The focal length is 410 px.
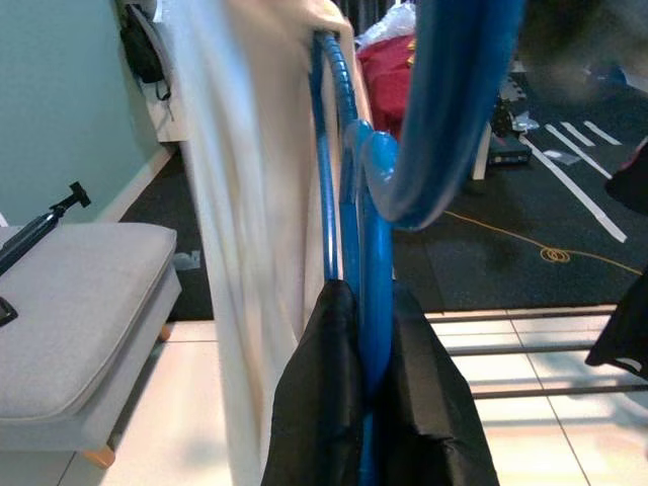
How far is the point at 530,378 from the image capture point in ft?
3.430

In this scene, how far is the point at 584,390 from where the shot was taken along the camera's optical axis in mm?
988

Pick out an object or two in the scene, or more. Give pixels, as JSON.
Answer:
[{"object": "blue hanger", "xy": [371, 304]}]

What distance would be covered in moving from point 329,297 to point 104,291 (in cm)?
87.4

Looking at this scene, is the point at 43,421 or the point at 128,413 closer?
the point at 43,421

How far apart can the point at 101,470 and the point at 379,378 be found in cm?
104.3

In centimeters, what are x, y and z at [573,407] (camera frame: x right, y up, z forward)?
(58.9, -39.0, 96.8)

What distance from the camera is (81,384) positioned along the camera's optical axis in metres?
0.672

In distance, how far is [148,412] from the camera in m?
0.962

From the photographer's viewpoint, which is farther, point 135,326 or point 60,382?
point 135,326

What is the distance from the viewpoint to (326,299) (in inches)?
3.11

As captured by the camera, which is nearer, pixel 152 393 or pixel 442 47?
pixel 442 47

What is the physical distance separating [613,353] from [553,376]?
169 mm

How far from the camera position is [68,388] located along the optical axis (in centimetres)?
65.8

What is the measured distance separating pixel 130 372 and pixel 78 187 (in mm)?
559

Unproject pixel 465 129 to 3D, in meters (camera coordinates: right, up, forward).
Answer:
(0.023, 0.019, 0.067)

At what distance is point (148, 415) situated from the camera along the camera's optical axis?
0.956m

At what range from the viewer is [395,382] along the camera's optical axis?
64 mm
